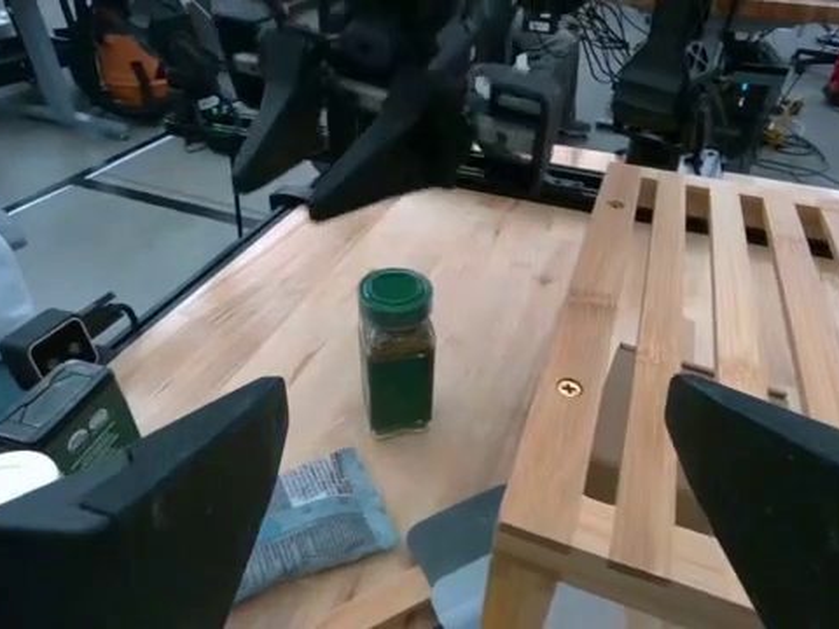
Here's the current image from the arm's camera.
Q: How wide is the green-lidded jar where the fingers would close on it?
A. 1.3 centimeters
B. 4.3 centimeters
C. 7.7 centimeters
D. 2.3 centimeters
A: B
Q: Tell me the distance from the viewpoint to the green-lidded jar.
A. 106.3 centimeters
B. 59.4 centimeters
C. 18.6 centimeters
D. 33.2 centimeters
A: D
